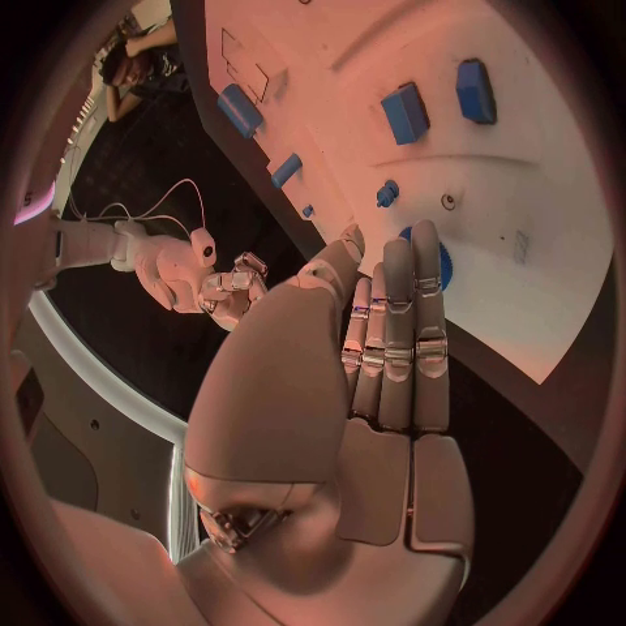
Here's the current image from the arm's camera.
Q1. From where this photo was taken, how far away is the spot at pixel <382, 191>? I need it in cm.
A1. I'd estimate 12.4 centimetres.

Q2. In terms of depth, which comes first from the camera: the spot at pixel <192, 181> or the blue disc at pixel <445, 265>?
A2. The blue disc at pixel <445, 265> sits closer.

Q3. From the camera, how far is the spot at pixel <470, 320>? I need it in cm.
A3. 14.8 centimetres.

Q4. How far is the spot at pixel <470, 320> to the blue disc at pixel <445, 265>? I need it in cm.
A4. Somewhere around 7.5 centimetres.

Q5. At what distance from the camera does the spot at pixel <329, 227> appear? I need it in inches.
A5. That's 10.6 inches.

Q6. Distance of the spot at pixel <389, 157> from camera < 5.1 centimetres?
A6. No

